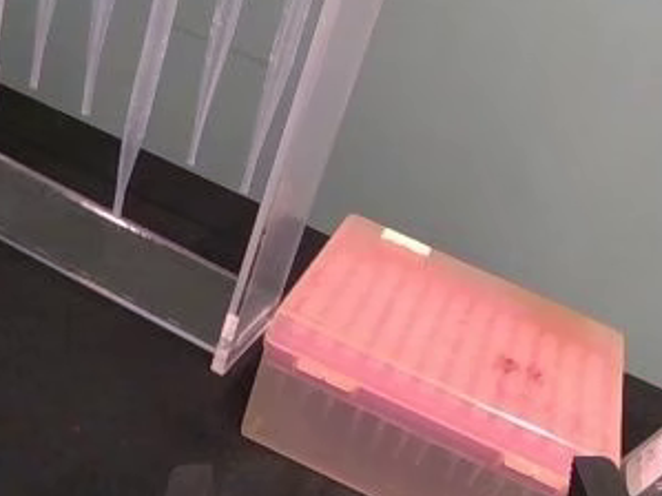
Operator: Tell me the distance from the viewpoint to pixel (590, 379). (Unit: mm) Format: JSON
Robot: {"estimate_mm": 281}
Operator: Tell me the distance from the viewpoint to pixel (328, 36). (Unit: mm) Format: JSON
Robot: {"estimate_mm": 256}
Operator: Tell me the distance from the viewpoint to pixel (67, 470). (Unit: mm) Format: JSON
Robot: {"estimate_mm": 272}
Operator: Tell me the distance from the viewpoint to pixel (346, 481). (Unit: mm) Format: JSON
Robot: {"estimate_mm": 289}
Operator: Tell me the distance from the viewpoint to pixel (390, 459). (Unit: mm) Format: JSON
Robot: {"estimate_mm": 275}
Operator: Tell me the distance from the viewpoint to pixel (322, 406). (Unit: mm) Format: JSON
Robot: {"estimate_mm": 272}
